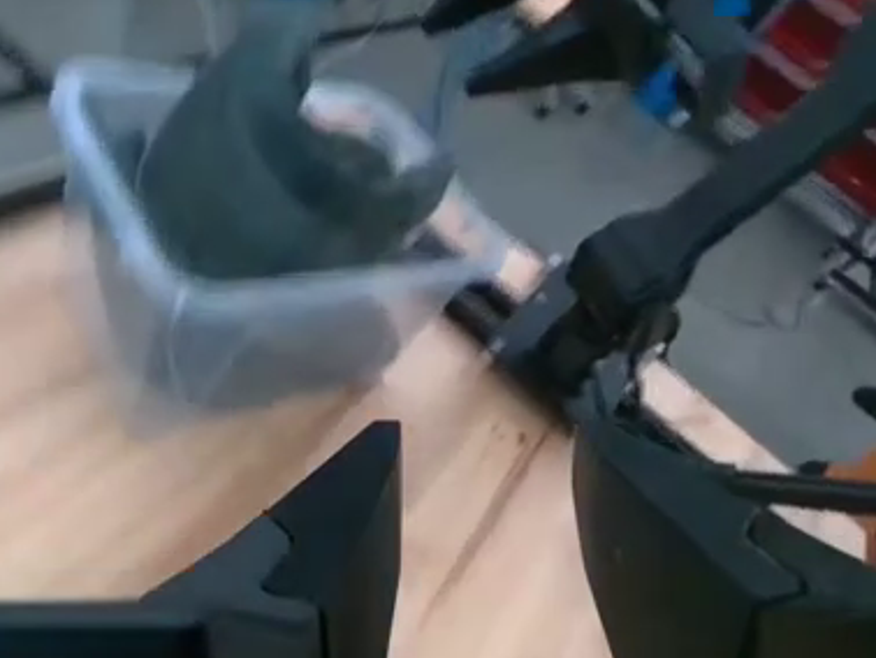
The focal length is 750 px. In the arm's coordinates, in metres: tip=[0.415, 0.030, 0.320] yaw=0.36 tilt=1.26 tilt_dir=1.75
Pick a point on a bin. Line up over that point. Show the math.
Bin: at (265, 137)
Spot straight below the gripper: below the image
Error right in the image: about -0.035 m
Error up in the image: about 0.320 m
Image right, in the arm's axes = (cos(yaw), sin(yaw)) = (cos(0.36), sin(0.36)) = (0.936, 0.352)
Image up, in the arm's axes = (-sin(yaw), cos(yaw)) = (-0.352, 0.936)
Move = error right * image right + error up * image up = -0.035 * (0.936, 0.352) + 0.320 * (-0.352, 0.936) = (-0.145, 0.287) m
Goal = tip + move = (0.415, 0.030) + (-0.145, 0.287) = (0.270, 0.317) m
Length of the move = sqrt((-0.145)^2 + 0.287^2) = 0.322 m
Lined up to begin with (within 0.02 m)? 0.322 >= 0.02, so no
